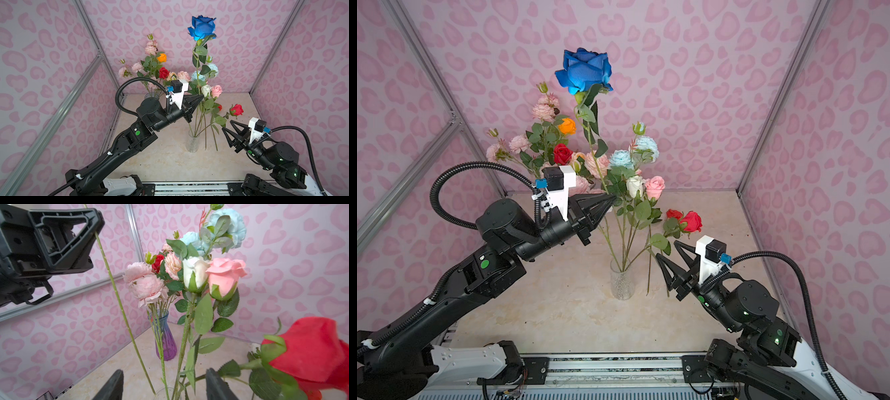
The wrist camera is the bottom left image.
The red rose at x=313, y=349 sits 4.2in from the gripper's fingertips.
